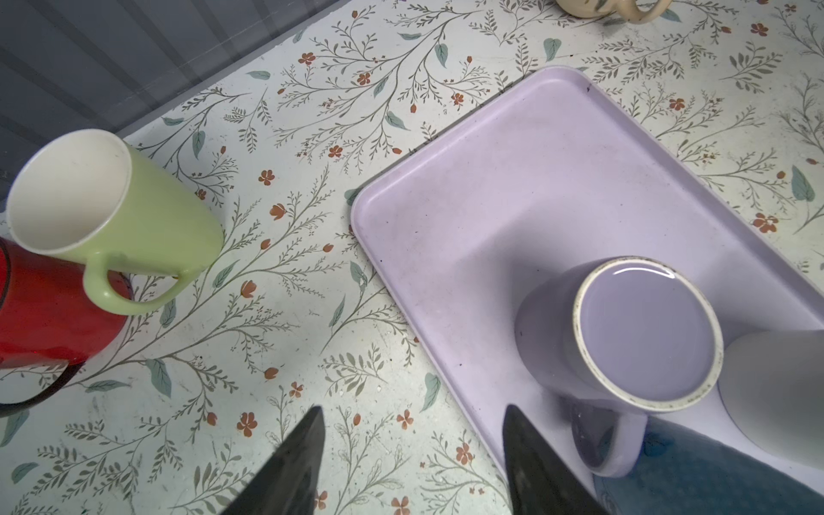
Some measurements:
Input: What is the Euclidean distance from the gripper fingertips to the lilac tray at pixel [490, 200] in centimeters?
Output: Roughly 21.4 centimeters.
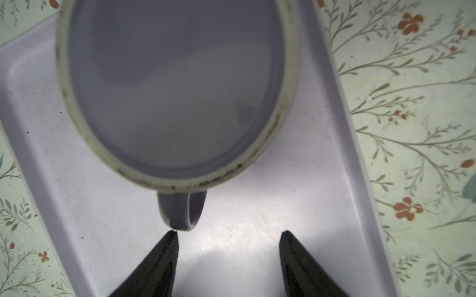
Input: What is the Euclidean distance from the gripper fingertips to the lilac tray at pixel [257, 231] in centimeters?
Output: Roughly 5.7 centimeters.
